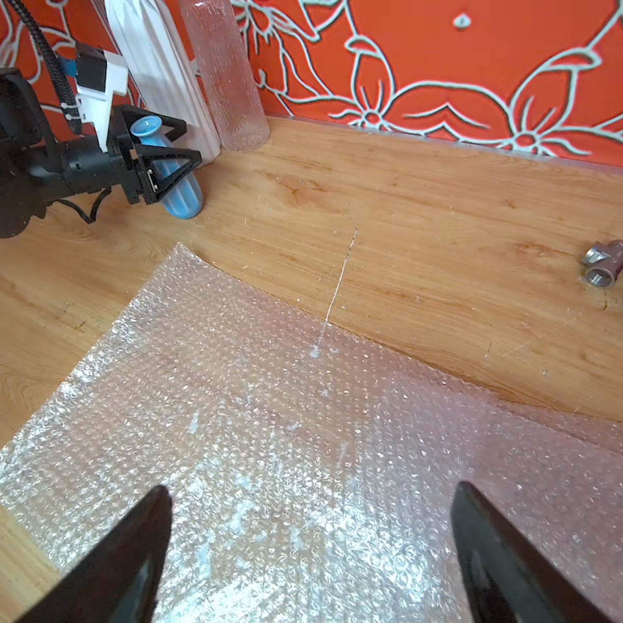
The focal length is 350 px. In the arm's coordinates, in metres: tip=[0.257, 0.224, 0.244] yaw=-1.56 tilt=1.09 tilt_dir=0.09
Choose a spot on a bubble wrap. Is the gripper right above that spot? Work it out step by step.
Bubble wrap: pixel (308, 442)
Where the gripper would land: (356, 548)
Error right in the picture ≈ -0.039 m
Error up in the picture ≈ 0.077 m
Picture right, in the arm's axes = (cos(yaw), sin(yaw)) = (cos(-1.56), sin(-1.56)) = (0.011, -1.000)
Picture up, in the arm's axes = (-sin(yaw), cos(yaw)) = (1.000, 0.011)
Move = error right × picture right + error up × picture up = -0.039 × (0.011, -1.000) + 0.077 × (1.000, 0.011) = (0.077, 0.040) m
Target = tip + move = (0.257, 0.224) + (0.077, 0.040) = (0.334, 0.264) m
Distance to move = √(0.077² + 0.040²) = 0.087 m
Lined up (within 0.02 m)? 0.087 ≥ 0.02, so no
